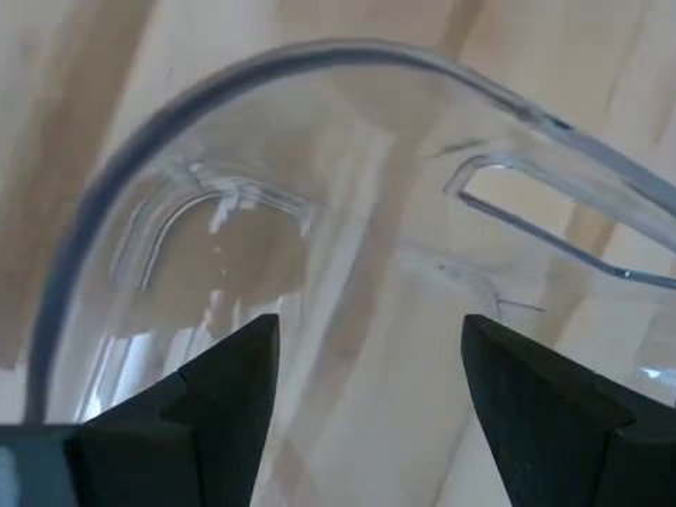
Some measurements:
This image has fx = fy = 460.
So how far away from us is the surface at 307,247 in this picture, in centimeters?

about 15.9 cm

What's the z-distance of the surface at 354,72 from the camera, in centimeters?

about 15.5 cm

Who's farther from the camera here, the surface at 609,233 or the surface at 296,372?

the surface at 609,233

